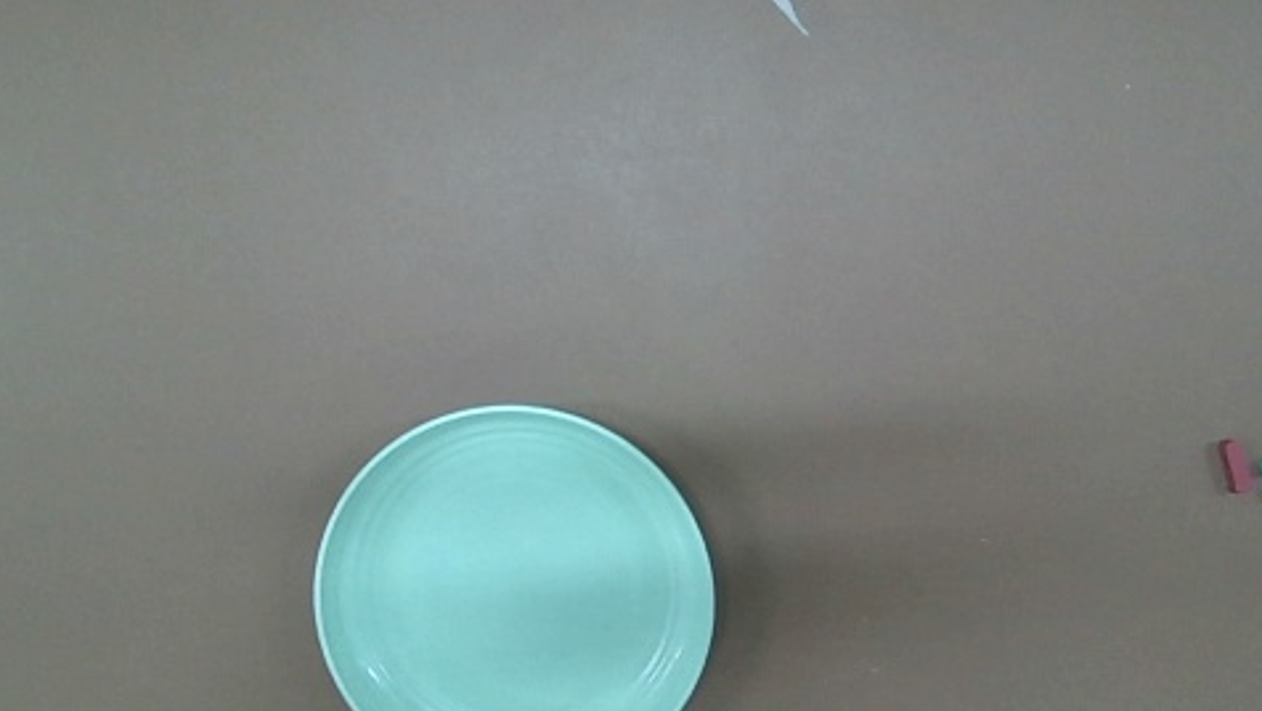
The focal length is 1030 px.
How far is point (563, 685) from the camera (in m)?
0.528
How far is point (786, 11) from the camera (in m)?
0.504
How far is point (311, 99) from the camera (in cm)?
50.9
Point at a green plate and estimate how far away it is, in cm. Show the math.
Pixel: (515, 569)
Edges: (316, 599), (711, 599)
Apparent size = 711 - 316 = 395 px
Physical size: about 19.6 cm
Distance from the camera = focal length * physical size / apparent size = 1030 * 19.6 / 395 = 51.1 cm
